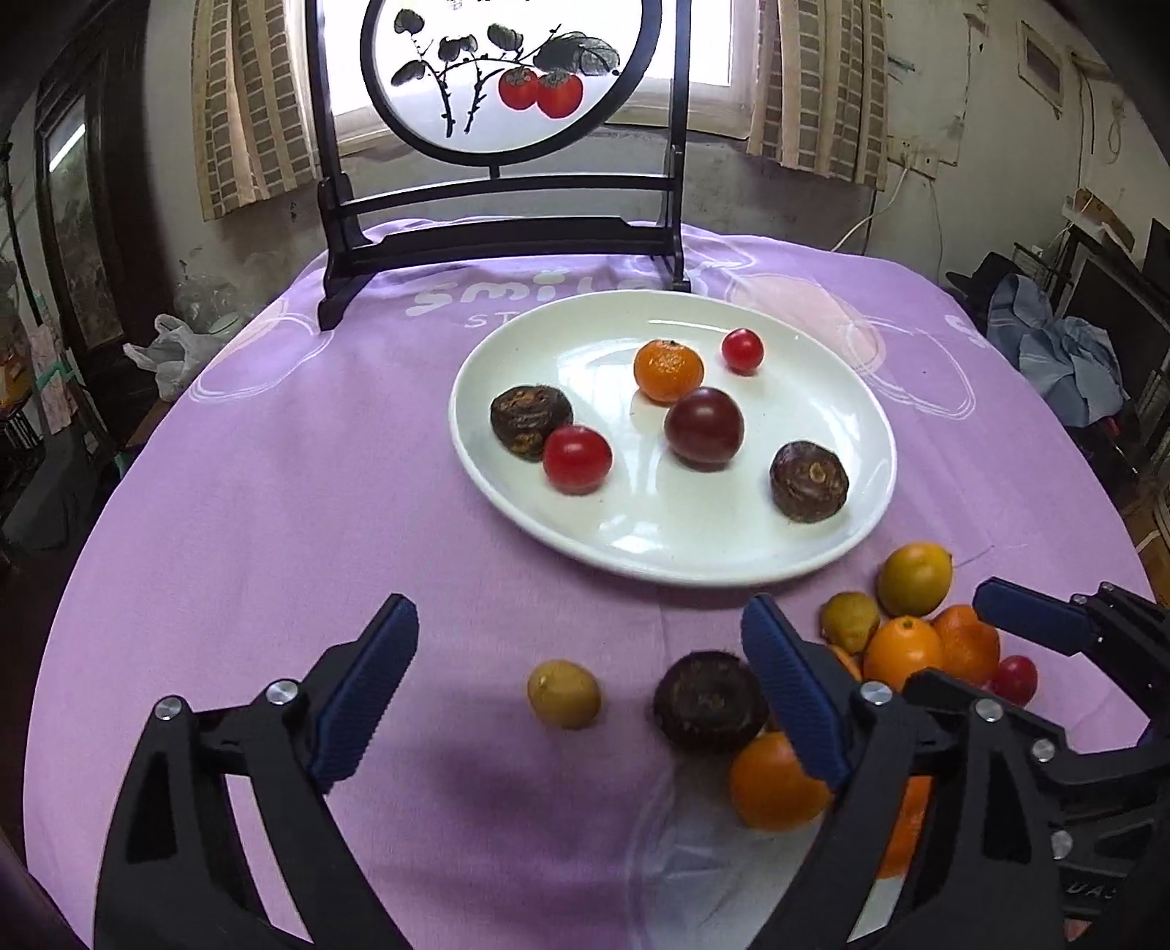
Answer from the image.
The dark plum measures 4.2 cm across.
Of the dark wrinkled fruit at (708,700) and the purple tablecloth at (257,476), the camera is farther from the purple tablecloth.
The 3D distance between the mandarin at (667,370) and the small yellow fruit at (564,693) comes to 18.5 cm.
